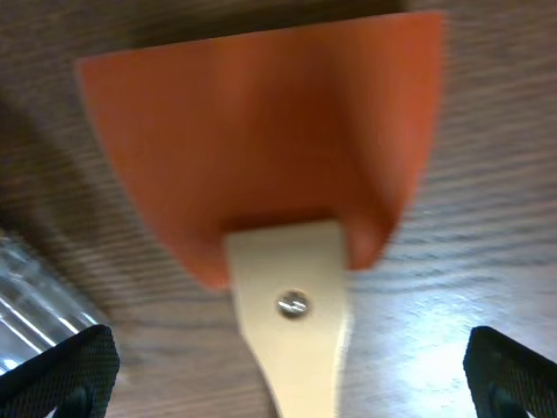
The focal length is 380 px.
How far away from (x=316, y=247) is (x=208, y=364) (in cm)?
6.4

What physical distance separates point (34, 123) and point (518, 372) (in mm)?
145

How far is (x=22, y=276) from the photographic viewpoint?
0.389 ft

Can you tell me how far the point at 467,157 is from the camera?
11.9 centimetres

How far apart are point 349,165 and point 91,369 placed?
8.2 cm

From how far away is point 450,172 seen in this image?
0.395 feet

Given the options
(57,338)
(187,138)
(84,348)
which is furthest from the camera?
(57,338)

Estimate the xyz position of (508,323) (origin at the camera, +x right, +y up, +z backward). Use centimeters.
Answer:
(8.3, -4.1, -13.2)

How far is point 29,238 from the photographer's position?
12.8 centimetres

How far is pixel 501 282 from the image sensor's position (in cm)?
12.9

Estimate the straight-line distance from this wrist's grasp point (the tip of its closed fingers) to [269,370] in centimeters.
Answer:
2.9

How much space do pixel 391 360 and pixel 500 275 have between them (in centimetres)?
4.9

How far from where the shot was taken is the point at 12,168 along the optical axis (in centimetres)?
12.3

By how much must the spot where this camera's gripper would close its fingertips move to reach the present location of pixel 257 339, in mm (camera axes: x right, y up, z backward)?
(-9, -5, -21)

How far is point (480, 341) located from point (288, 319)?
0.052 m

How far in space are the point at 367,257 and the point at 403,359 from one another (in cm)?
4.8

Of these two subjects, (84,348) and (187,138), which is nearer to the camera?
(84,348)

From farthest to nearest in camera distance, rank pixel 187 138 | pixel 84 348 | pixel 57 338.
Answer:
pixel 57 338, pixel 187 138, pixel 84 348

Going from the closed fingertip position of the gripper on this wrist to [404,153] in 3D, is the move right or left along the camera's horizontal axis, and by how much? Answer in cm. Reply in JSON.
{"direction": "right", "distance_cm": 3.4}

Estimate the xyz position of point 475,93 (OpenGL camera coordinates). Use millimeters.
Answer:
(61, 36, -115)

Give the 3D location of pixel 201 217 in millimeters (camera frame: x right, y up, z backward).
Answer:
(-23, -3, -112)

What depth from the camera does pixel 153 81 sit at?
104 millimetres

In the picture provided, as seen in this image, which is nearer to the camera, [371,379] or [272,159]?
[272,159]

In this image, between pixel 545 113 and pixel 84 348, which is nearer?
pixel 84 348

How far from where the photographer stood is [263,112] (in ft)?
0.344

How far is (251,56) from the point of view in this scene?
102 mm

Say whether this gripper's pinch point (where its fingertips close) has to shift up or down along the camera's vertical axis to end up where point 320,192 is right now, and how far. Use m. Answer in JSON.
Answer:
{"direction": "up", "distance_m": 0.039}
